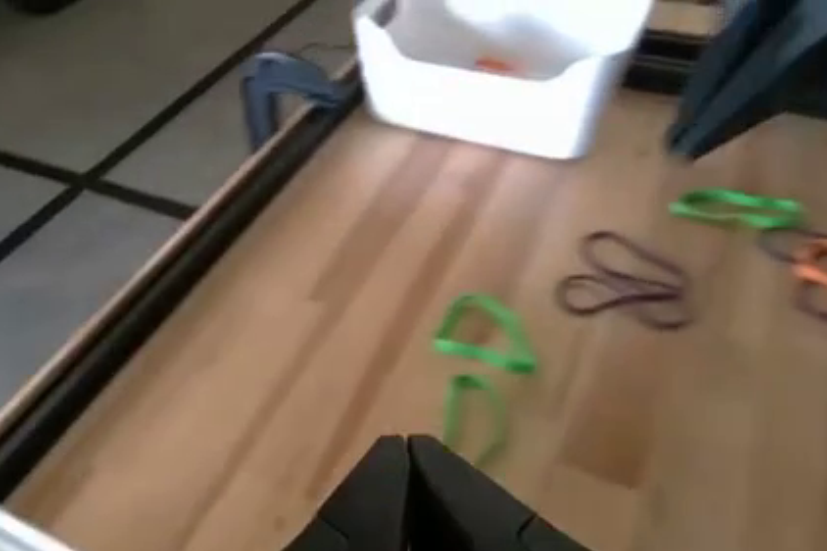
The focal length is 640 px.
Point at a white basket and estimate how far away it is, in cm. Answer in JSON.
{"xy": [526, 108], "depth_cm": 44.1}
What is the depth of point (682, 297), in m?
0.370
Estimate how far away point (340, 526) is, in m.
0.071
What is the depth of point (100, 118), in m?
2.261
